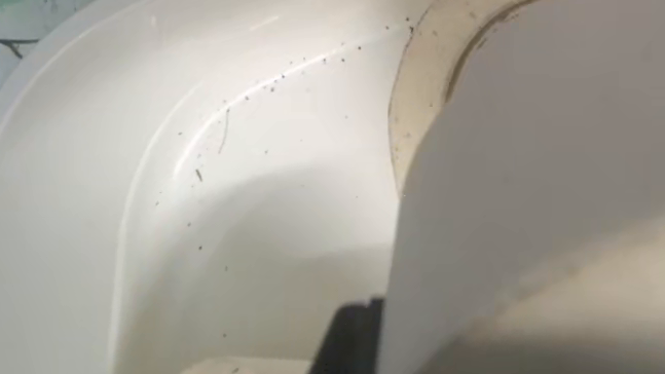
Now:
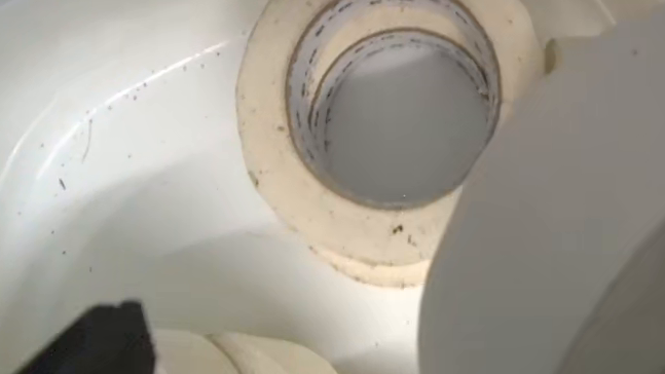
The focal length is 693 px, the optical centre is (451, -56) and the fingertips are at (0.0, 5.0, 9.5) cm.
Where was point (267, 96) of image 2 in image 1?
[423, 120]
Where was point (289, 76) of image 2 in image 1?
[447, 98]
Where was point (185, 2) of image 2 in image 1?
out of view
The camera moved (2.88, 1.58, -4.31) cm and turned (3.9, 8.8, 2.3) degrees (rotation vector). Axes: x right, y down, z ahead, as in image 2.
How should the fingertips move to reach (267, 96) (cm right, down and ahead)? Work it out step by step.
Same point in image 1: (423, 120)
Lens distortion: small
Corrected for the turn = (423, 120) rotated by (-3.9, -8.8, -2.3) degrees = (322, 178)
Disparity in y = 178 - 96 = 82 px
Pixels from centre = 178 - (-56) = 234 px
Depth = (focal length · move down - pixels from centre · move ahead) / disparity = (693 · 1.58 - 234 · (-4.31)) / 82 = (1094.94 - (-1008.54)) / 82 = 2103.48 / 82 = 25.7 cm
Right of the camera ≈ -6.8 cm
Down from the camera ≈ 5.2 cm
From the fingertips = (right, down, depth) - fingertips = (-6.8, 5.2, 25.7) - (0.0, 5.0, 9.5) = (-6.8, 0.2, 16.2) cm
Is that point where the fingertips would close? no
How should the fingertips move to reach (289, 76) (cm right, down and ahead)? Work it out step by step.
Same point in image 1: (447, 98)
Lens distortion: small
Corrected for the turn = (447, 98) rotated by (-3.9, -8.8, -2.3) degrees = (346, 153)
Disparity in y = 153 - 76 = 77 px
Pixels from centre = 153 - (-56) = 209 px
Depth = (focal length · move down - pixels from centre · move ahead) / disparity = (693 · 1.58 - 209 · (-4.31)) / 77 = (1094.94 - (-900.79)) / 77 = 1995.73 / 77 = 25.9 cm
Right of the camera ≈ -6.0 cm
Down from the camera ≈ 4.6 cm
From the fingertips = (right, down, depth) - fingertips = (-6.0, 4.6, 25.9) - (0.0, 5.0, 9.5) = (-6.0, -0.4, 16.4) cm
Is that point where the fingertips would close? no
